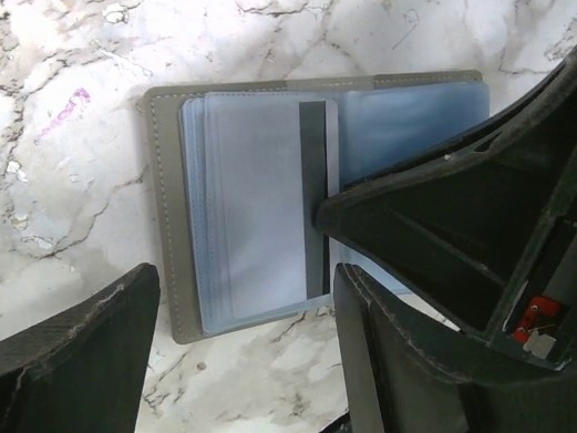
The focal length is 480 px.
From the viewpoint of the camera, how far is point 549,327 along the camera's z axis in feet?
0.484

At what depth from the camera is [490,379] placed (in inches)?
2.41

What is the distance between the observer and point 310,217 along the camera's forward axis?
8.10 inches

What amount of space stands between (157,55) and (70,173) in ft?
0.182

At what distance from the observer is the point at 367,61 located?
216 mm

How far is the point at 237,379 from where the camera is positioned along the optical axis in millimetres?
222

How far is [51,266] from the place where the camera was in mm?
180

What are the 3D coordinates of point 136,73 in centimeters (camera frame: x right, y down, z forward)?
(-5.8, -5.4, 17.9)

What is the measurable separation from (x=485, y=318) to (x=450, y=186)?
46 millimetres

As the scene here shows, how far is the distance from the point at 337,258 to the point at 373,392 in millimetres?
118

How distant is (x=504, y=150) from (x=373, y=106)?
7.7 centimetres

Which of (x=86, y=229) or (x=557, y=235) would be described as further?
(x=86, y=229)

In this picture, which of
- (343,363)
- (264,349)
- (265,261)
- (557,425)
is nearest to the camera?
(557,425)

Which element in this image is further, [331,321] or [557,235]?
[331,321]

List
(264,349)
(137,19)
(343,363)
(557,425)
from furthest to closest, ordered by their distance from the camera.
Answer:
(264,349) > (137,19) > (343,363) > (557,425)

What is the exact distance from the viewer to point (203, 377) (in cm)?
21.5

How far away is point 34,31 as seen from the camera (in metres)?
0.164

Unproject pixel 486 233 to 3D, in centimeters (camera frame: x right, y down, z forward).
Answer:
(6.5, 0.5, 16.1)

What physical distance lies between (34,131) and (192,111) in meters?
0.057

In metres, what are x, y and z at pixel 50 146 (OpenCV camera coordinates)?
(-0.088, -0.026, 0.173)

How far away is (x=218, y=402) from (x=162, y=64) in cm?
15.0

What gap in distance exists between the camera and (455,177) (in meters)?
0.161

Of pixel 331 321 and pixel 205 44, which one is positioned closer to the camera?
pixel 205 44
